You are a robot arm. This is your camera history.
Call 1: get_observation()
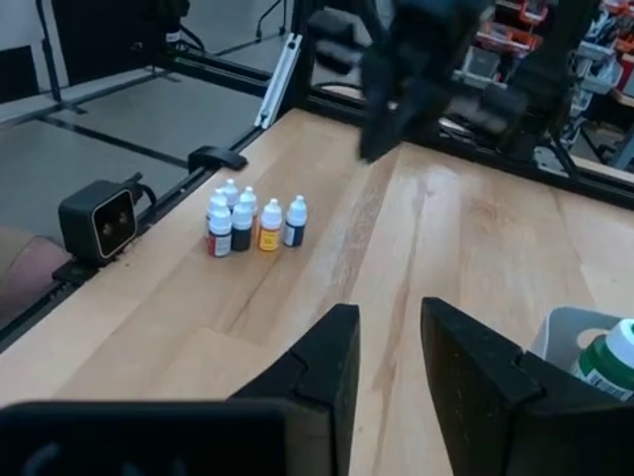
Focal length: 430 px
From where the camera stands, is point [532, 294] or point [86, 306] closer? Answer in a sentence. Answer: Between point [532, 294] and point [86, 306], the one more in the foreground is point [86, 306].
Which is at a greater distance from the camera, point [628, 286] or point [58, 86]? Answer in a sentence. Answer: Of point [628, 286] and point [58, 86], the one farther from the camera is point [58, 86].
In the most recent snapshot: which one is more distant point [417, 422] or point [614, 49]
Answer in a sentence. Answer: In terms of distance to the camera, between point [417, 422] and point [614, 49] the larger belongs to point [614, 49].
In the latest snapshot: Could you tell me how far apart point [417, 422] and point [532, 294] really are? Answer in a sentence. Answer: The segment joining point [417, 422] and point [532, 294] has a length of 20.7 centimeters.
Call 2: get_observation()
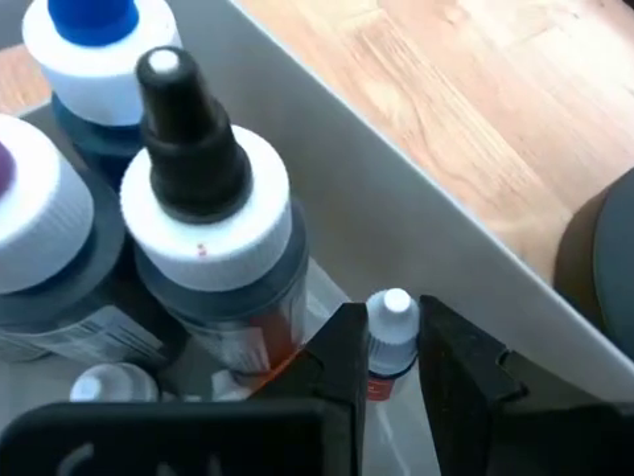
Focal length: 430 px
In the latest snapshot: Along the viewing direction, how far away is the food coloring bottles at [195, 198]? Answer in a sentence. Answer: The distance between the lens and the food coloring bottles at [195, 198] is 6.7 centimeters.
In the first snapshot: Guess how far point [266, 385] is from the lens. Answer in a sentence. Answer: The distance between the lens and point [266, 385] is 6.3 centimeters.
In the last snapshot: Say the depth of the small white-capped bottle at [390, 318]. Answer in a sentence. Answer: From where the picture was taken, the small white-capped bottle at [390, 318] is about 9.7 centimeters away.
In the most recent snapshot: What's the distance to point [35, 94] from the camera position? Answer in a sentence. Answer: From where the picture was taken, point [35, 94] is about 20.4 centimeters away.
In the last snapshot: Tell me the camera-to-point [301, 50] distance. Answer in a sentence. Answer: The estimated depth of point [301, 50] from the camera is 23.0 centimeters.
